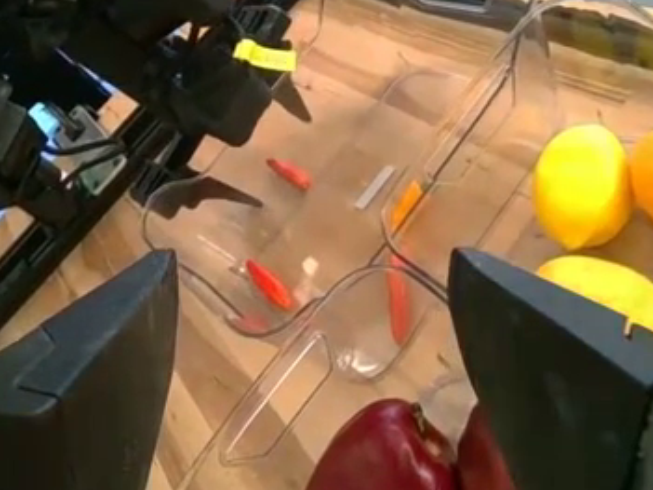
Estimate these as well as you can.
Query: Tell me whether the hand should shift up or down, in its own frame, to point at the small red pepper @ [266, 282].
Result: down
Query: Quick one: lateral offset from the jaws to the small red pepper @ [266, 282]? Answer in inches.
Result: 0.5 inches left
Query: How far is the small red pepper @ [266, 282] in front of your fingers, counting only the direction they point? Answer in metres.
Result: ~0.302 metres
